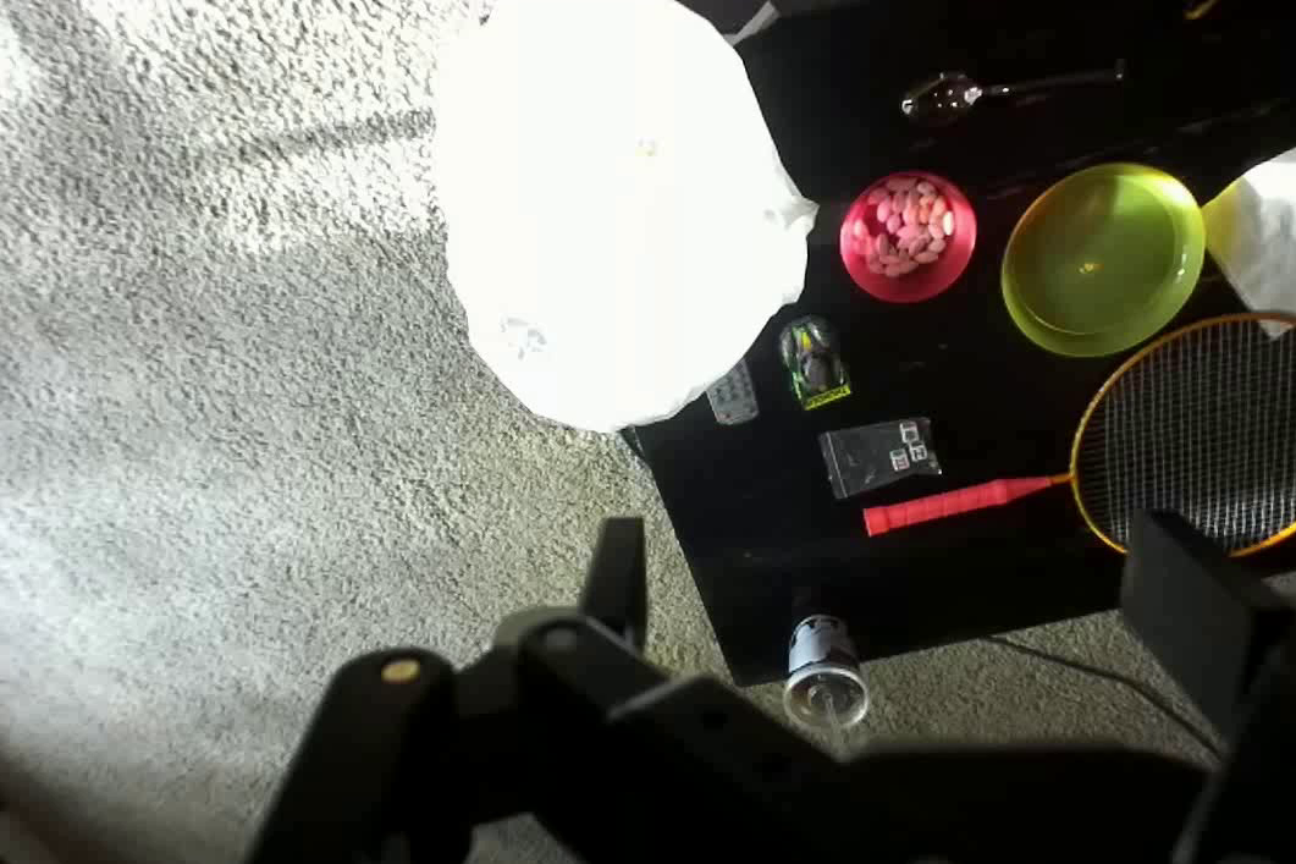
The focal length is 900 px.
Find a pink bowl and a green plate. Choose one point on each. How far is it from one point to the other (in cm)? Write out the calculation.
Pink bowl: pixel (916, 285), depth ≈ 84.3 cm
Green plate: pixel (1101, 264), depth ≈ 84.5 cm
Offset in the image plane ≈ 17.5 cm
Depth offset = 84.5 − 84.3 = 0.2 cm
Straight-line distance = √(offset in the image plane² + depth offset²) = √(17.5² + 0.2²) = 17.5 cm
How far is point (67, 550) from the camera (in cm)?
160.7
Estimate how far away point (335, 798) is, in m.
0.088
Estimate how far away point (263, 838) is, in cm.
8.3
